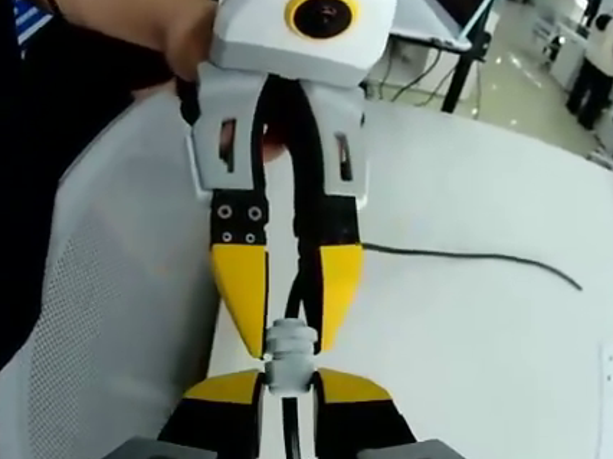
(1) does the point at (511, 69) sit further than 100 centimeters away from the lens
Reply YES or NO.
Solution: YES.
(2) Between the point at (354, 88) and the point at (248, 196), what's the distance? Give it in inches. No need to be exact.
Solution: ~3 inches
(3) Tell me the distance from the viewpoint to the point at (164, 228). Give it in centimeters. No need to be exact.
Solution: Close to 29 centimeters.
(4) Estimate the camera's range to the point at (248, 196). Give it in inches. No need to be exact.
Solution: About 5 inches.
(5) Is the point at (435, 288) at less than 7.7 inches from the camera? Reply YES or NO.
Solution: NO.
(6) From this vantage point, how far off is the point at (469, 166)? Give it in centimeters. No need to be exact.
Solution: Roughly 44 centimeters from the viewpoint.
